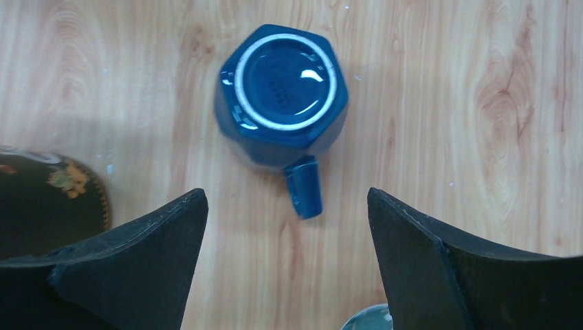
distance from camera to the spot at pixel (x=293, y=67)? 139 millimetres from the camera.
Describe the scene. A glossy dark blue mug with a faceted body sits on a light wood-grain surface, its handle pointing toward the bottom of the photo. Two black gripper fingers reach in from the lower corners. A dark object with a brownish-gold patch is partly visible at the left edge, and part of a teal-blue rounded object shows at the bottom.
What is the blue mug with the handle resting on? A light wooden surface
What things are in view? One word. Mugs
